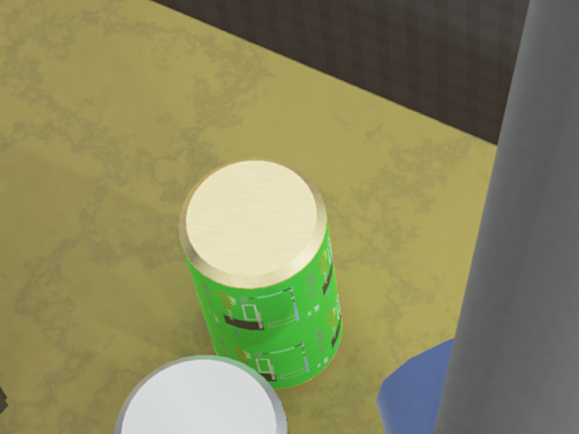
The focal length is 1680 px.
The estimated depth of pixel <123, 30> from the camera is 94.8 centimeters.
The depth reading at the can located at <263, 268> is 73.0 centimeters.
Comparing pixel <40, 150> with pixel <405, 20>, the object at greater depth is pixel <405, 20>.
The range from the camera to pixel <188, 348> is 85.0 centimeters.
